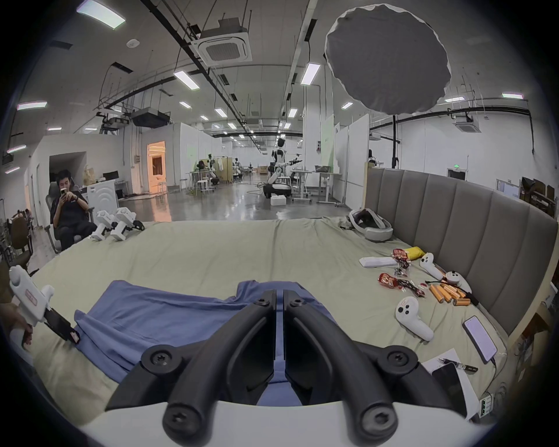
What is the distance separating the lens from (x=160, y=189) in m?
5.660

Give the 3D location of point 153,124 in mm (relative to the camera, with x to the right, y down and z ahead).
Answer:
(-5274, -4160, 4779)

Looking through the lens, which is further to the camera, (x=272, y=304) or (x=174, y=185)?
(x=174, y=185)

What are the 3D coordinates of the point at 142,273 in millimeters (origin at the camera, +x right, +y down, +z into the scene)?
(-466, 168, 423)

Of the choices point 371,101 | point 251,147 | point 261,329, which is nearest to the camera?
point 261,329

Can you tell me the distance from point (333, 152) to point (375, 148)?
6396 millimetres

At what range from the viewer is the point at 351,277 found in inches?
18.39

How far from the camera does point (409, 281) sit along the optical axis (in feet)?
1.314

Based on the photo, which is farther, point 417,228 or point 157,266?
point 417,228

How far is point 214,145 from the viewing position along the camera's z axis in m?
6.466

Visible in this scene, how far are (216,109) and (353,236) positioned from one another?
24.943ft

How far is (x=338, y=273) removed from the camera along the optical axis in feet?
1.607

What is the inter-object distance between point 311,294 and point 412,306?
26.2 cm

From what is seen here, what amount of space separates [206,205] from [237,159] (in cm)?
377.1

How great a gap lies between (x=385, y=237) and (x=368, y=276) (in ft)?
1.037

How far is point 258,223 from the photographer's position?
92.8cm

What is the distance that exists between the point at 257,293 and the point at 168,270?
339 millimetres

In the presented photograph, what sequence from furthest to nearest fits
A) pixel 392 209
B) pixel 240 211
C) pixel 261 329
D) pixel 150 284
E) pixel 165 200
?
pixel 165 200
pixel 240 211
pixel 392 209
pixel 150 284
pixel 261 329

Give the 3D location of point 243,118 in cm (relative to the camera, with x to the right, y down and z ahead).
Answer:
(-167.8, -492.1, 662.9)

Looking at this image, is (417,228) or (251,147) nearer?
(417,228)

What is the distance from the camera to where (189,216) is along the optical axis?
116.40 inches

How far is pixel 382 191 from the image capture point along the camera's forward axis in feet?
2.662

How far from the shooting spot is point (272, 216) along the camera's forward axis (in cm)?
288.8
